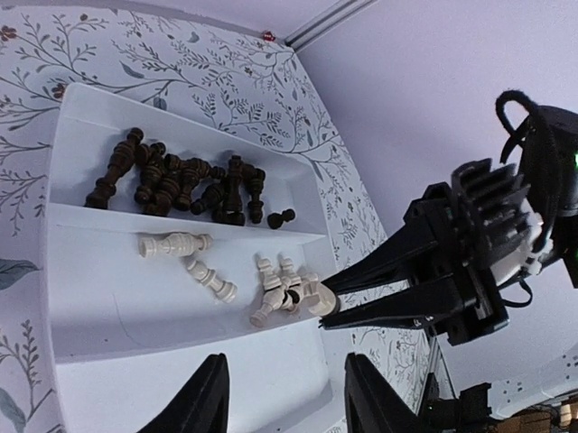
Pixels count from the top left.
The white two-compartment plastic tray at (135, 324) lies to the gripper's left.
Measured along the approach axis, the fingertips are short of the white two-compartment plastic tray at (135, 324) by 2.4 in.
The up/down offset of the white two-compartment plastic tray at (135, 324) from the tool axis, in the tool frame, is 2.0 in down.
